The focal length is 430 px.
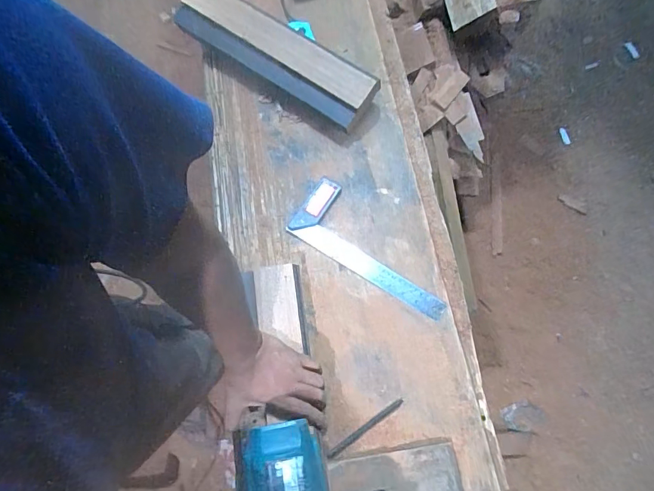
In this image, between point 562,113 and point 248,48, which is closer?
point 248,48

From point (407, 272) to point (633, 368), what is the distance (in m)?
1.265

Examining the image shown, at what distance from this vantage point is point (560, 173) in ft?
5.883

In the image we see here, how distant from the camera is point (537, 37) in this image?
210.9 cm

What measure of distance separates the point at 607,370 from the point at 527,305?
33.2 cm

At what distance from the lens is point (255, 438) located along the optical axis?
1.660 ft

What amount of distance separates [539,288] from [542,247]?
6.64 inches

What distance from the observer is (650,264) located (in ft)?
5.405

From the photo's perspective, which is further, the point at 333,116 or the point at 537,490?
the point at 537,490

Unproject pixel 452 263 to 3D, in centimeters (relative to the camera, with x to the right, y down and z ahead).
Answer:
(22.4, 3.2, 77.4)

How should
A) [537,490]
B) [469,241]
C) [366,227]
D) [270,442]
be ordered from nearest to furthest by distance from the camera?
[270,442]
[366,227]
[537,490]
[469,241]

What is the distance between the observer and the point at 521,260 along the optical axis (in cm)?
163.0

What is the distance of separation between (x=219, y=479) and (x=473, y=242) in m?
1.176

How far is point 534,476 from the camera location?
4.592ft

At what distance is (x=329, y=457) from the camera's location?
62.9 centimetres

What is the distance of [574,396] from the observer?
1462 millimetres

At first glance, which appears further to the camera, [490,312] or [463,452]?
[490,312]

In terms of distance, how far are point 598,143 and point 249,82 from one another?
1624 mm

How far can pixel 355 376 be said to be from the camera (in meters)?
0.679

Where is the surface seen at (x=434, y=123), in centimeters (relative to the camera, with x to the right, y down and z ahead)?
(28.3, -32.1, 113.8)

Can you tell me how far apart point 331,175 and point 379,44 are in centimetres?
32.7

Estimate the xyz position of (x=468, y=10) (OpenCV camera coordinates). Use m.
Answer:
(0.358, -0.593, 1.088)

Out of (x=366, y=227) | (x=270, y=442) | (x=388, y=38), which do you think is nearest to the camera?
(x=270, y=442)
